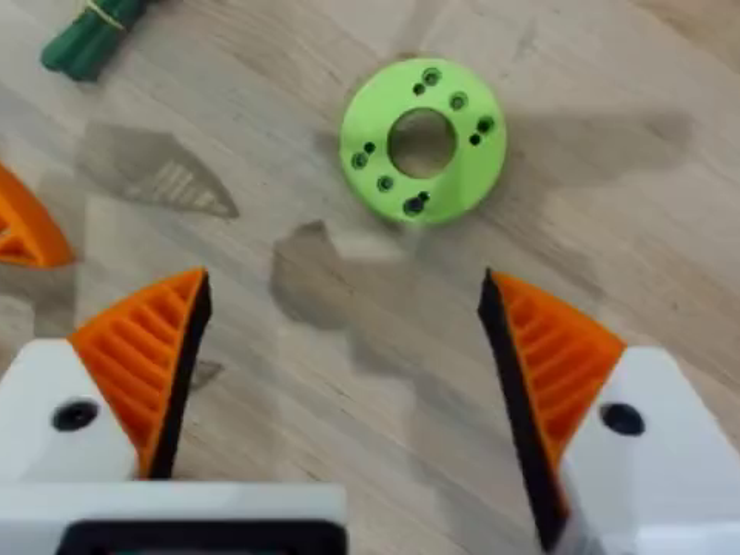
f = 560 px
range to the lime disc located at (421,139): 32 cm
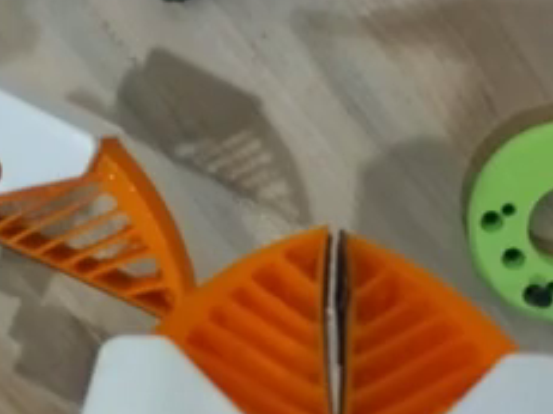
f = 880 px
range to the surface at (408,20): 38 cm
